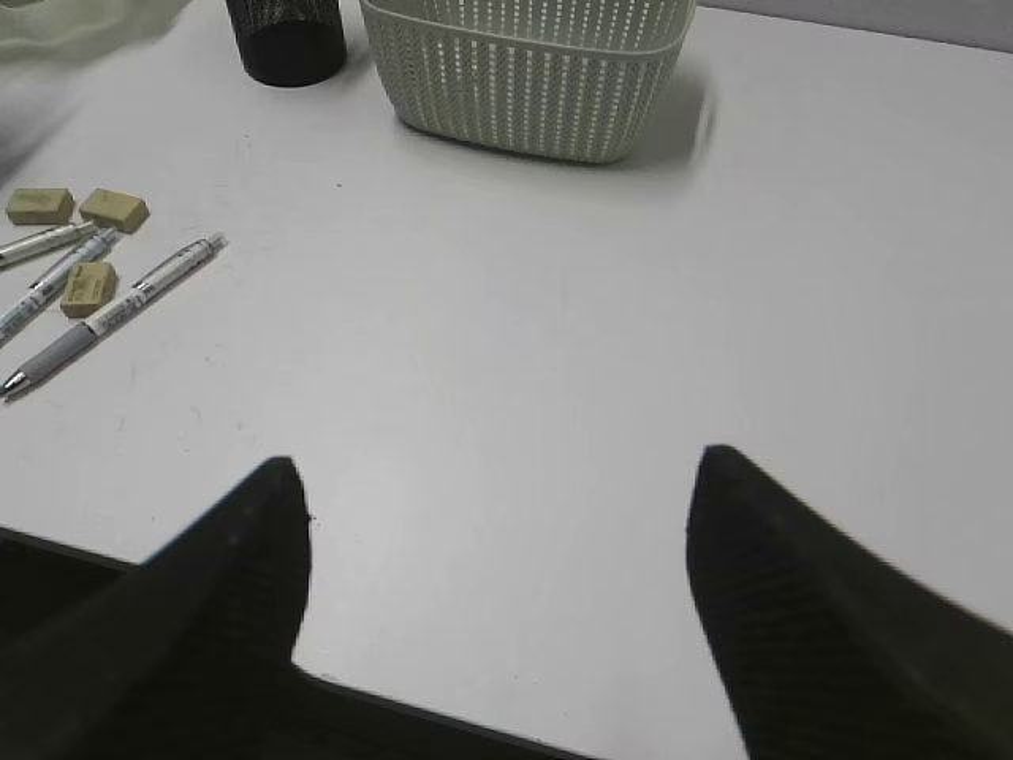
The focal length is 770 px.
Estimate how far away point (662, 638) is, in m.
0.326
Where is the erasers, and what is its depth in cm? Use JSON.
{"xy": [40, 205], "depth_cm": 46.7}
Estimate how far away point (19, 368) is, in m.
0.397
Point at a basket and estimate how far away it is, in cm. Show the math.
Pixel: (523, 73)
Opposite edges: (382, 82), (660, 82)
Size in pixels = 660 - 382 = 278 px
Physical size ≈ 18.0 cm
Distance from the camera = focal length · physical size / size in pixels = 770 · 18.0 / 278 = 49.9 cm
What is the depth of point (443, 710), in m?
0.309
